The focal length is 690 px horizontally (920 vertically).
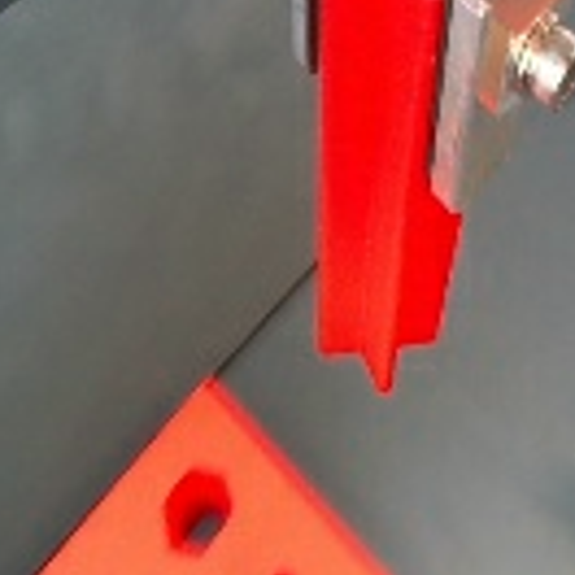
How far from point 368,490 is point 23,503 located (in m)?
0.20

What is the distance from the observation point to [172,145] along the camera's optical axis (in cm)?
43.5

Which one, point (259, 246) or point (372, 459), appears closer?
point (372, 459)

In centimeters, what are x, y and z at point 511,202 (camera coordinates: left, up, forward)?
(-17.3, 4.9, 50.9)

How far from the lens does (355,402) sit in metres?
0.45

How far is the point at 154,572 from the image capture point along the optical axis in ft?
1.19

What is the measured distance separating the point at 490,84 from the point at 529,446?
358 millimetres

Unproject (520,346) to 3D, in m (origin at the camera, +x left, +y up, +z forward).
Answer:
(-0.159, -0.030, 0.455)

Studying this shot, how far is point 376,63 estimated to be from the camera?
0.13 meters

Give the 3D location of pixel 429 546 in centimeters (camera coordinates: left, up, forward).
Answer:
(-8.4, -11.5, 40.5)

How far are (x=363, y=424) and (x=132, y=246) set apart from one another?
0.548 ft

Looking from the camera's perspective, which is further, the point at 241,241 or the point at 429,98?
the point at 241,241

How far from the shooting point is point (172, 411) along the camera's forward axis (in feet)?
1.46

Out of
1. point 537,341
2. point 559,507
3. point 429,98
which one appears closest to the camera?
point 429,98

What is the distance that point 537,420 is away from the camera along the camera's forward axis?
43.2cm

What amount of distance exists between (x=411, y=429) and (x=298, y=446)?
7.3 cm

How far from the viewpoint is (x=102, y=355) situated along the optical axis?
422mm

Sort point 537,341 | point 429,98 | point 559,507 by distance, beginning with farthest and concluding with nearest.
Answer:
1. point 537,341
2. point 559,507
3. point 429,98

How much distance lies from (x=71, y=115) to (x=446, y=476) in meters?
0.28

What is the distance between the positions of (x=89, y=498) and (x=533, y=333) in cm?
29.7

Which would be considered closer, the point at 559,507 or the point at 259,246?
the point at 559,507

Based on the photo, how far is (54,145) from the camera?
40.3 cm

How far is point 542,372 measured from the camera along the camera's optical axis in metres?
0.45
